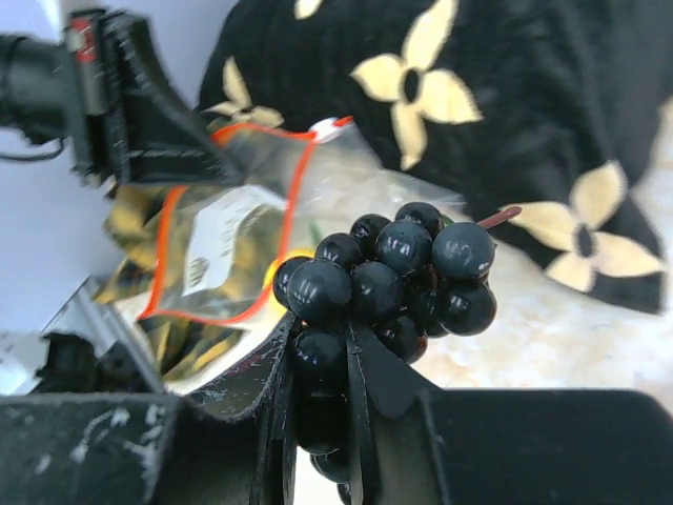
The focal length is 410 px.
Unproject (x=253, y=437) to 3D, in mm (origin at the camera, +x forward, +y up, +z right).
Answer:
(46, -20, -9)

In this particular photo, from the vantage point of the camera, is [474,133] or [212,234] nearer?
[212,234]

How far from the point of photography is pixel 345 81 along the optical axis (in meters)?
0.472

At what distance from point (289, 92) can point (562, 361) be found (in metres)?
0.459

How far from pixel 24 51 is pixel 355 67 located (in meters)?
0.309

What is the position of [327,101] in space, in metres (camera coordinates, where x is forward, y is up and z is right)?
(0.520, 0.196, -0.011)

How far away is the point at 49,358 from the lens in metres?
0.477

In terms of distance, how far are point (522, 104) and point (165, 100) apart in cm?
28.1

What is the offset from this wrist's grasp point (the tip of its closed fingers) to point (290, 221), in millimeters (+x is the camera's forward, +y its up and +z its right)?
(124, 43, -26)

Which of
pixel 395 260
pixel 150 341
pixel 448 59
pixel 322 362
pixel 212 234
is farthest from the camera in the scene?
pixel 150 341

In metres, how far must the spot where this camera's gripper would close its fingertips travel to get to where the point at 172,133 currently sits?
0.187

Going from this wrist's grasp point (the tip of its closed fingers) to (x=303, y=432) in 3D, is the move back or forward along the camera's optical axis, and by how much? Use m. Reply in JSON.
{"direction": "back", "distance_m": 0.038}

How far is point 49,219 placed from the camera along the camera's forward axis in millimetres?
714

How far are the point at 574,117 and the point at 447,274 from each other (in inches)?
11.28

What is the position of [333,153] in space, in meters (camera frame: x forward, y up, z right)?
(0.273, 0.068, -0.002)

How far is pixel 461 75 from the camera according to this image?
14.65 inches

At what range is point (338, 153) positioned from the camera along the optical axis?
0.276m

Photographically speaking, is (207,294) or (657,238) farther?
(657,238)

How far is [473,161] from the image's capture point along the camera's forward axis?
0.380 m

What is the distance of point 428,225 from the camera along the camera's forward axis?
0.478ft

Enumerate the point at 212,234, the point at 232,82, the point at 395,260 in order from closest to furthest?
1. the point at 395,260
2. the point at 212,234
3. the point at 232,82

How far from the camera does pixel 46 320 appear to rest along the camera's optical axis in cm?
78.7

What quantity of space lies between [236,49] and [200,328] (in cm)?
41.1

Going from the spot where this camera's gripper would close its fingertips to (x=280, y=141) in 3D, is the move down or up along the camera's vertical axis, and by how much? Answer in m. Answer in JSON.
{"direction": "up", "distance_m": 0.096}

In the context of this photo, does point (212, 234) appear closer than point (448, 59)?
Yes

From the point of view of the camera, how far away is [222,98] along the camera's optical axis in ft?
2.225

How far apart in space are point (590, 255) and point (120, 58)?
15.14 inches
